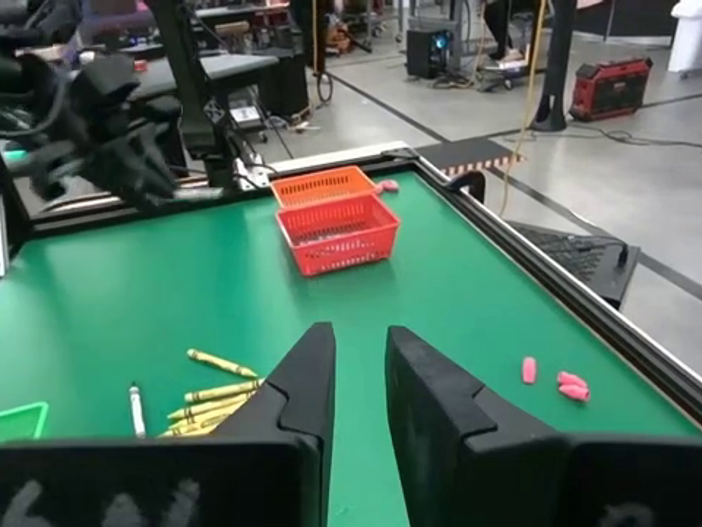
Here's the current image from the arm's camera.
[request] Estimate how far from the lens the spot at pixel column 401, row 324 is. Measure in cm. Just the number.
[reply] 54.8
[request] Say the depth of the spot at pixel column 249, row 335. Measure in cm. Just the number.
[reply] 54.3
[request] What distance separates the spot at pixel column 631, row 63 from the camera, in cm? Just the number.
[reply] 341.5
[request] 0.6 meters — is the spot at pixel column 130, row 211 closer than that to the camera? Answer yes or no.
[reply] no
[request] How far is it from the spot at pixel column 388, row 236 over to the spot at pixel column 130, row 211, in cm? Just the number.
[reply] 47.0
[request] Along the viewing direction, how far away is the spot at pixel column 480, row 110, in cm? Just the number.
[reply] 368.3
